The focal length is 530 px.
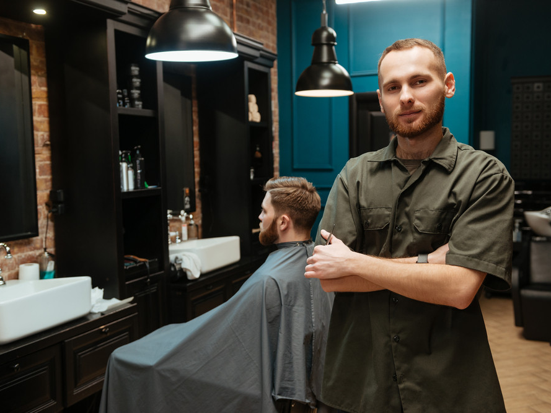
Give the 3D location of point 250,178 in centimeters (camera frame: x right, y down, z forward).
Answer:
(-22, -25, 455)

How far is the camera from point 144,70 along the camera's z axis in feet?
11.5

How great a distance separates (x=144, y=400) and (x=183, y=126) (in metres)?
2.68

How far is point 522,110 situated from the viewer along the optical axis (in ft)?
20.4

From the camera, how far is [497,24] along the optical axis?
6.45 metres

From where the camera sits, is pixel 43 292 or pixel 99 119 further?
pixel 99 119

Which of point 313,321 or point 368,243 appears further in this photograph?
point 313,321

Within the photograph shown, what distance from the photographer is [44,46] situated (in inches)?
123

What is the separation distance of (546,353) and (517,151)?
2740mm

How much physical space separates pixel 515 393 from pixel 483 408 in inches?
107

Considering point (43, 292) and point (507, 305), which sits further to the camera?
point (507, 305)

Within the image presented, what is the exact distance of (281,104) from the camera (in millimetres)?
5989

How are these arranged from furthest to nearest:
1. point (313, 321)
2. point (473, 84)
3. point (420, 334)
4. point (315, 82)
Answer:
point (473, 84) > point (315, 82) > point (313, 321) > point (420, 334)

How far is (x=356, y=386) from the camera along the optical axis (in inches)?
56.0

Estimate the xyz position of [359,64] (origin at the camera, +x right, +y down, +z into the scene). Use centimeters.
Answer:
(90, -152, 566)

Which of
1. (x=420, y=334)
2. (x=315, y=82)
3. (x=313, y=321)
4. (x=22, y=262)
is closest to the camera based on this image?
(x=420, y=334)

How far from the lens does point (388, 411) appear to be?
1368 mm

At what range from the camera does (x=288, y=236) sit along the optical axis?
2.55m

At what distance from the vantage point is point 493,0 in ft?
21.1

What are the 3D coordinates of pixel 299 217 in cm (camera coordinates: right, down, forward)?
(12, 5, 254)

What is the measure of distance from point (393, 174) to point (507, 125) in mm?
5785

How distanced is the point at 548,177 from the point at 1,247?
578 cm

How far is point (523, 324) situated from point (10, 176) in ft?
14.3
